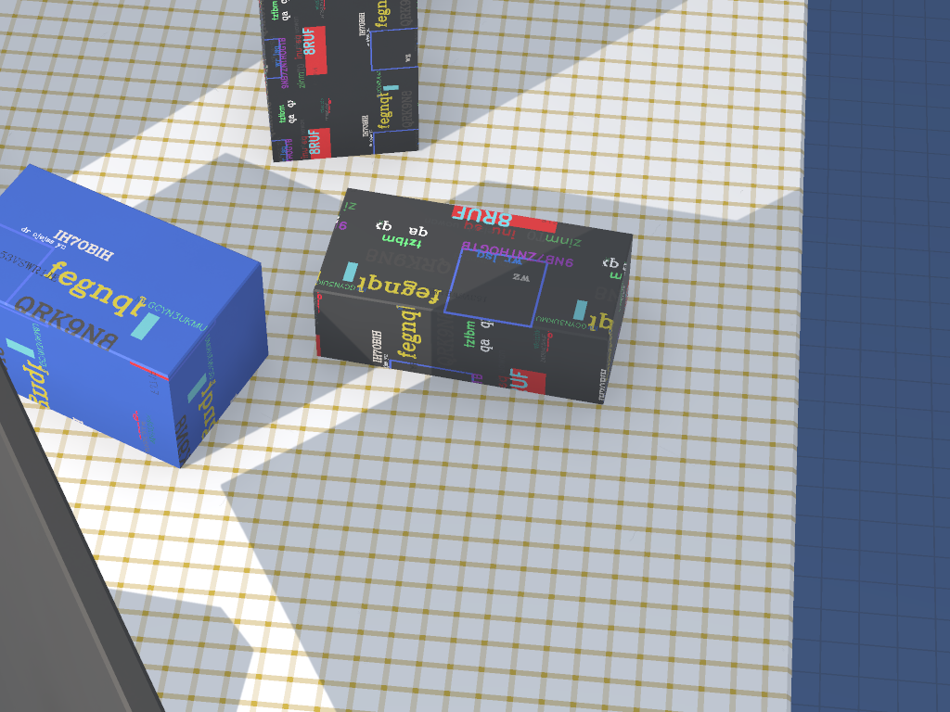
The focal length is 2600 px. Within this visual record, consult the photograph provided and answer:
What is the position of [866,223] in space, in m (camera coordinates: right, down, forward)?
(0.325, -0.110, 2.161)

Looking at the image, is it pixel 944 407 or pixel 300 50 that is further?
pixel 944 407

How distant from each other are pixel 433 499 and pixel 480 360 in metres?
0.07

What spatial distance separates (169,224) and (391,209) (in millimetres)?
104

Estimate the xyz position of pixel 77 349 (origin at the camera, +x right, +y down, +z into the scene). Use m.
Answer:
(-0.172, -0.003, 1.125)

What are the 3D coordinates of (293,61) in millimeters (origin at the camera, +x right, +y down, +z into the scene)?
(-85, -139, 1222)

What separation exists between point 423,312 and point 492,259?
0.140 ft

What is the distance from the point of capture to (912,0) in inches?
91.85

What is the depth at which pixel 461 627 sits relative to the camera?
1.10 m

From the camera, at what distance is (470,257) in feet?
3.85

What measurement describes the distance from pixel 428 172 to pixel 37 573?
62.4cm

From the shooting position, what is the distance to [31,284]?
113.6 cm

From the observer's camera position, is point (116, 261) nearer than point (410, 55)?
Yes

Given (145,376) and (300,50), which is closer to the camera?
(145,376)

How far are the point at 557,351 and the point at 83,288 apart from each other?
0.21 meters

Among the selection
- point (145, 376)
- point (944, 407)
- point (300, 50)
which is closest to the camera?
point (145, 376)

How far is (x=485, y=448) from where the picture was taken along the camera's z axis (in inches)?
45.83

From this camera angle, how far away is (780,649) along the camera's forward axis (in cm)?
109.8

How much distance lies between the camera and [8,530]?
0.70m

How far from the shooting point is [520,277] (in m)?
1.17

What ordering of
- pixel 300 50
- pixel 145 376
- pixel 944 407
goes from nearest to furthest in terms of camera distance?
pixel 145 376 → pixel 300 50 → pixel 944 407

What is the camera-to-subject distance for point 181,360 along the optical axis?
1110 mm

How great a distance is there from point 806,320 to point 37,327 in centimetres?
106.8
